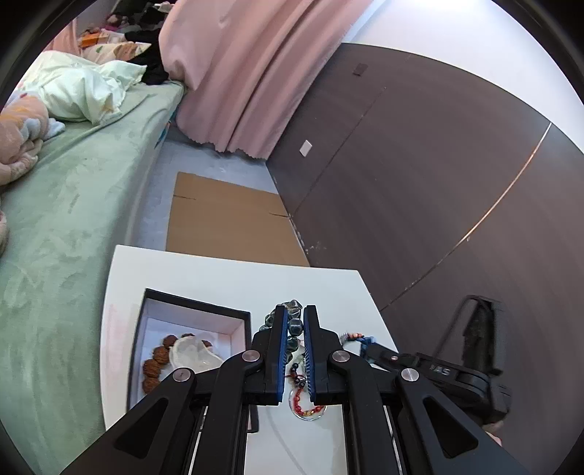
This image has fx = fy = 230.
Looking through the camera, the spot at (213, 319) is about 20.3 centimetres away.
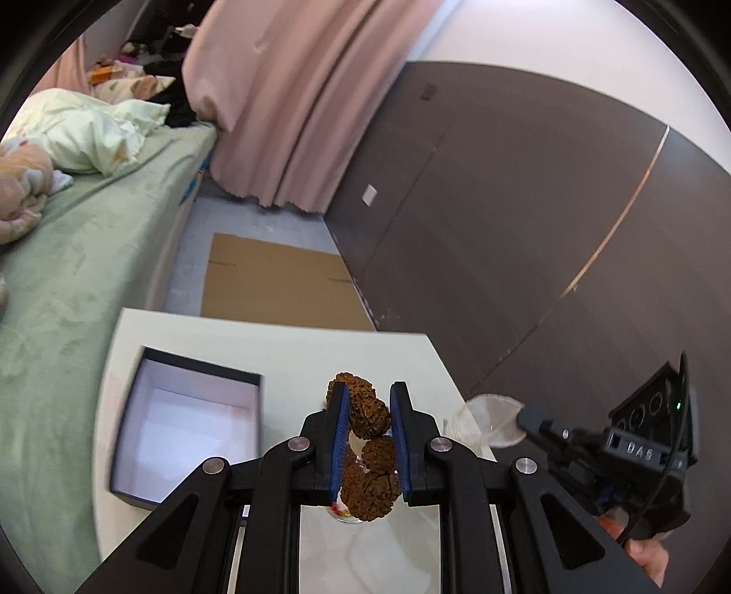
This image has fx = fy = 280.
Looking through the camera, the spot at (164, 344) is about 22.9 centimetres away.
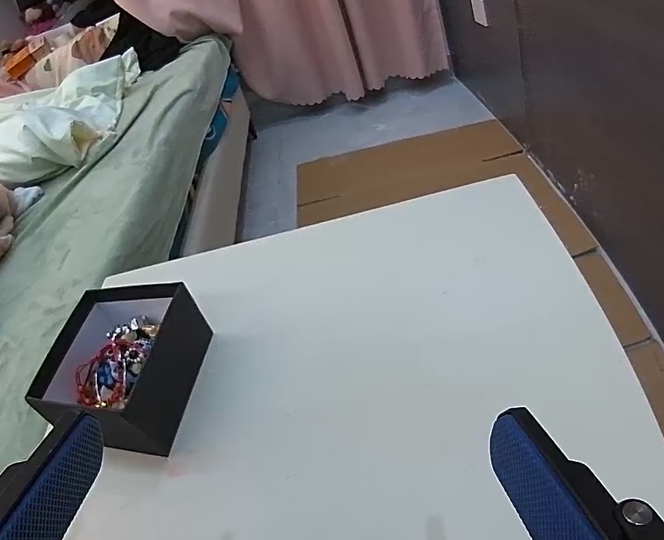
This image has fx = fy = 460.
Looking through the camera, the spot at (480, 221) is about 37.3 centimetres away.
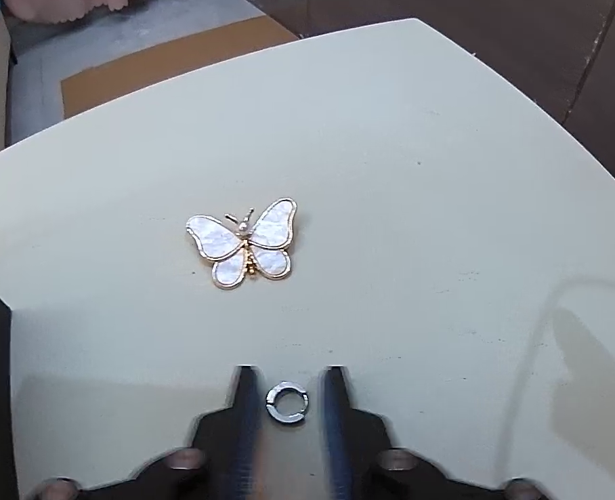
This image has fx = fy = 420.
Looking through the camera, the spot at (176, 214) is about 15.9 centimetres away.
